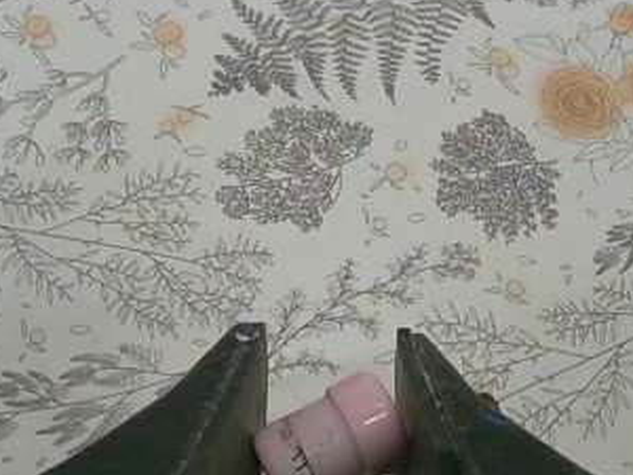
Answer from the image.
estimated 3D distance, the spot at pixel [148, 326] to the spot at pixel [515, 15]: 22.9 centimetres
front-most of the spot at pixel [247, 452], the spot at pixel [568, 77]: the spot at pixel [247, 452]
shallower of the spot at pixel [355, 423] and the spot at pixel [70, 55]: the spot at pixel [355, 423]
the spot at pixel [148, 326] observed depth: 33.2 centimetres
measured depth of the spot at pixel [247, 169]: 36.0 centimetres
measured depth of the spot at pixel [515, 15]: 40.2 centimetres
